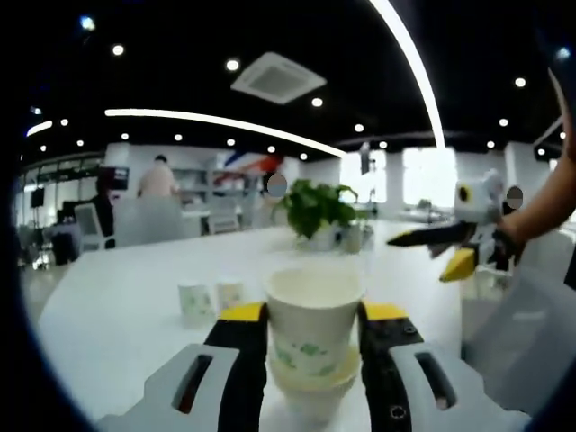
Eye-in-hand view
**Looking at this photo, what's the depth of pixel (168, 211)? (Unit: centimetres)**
It's about 85.8 centimetres away.

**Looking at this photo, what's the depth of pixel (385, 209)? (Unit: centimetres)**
It's about 556.1 centimetres away.

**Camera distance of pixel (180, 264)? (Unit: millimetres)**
Maybe 553 millimetres.

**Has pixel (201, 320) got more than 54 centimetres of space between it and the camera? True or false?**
False.

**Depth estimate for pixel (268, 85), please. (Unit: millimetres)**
Approximately 1986 millimetres.

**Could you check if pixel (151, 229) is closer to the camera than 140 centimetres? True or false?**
True.

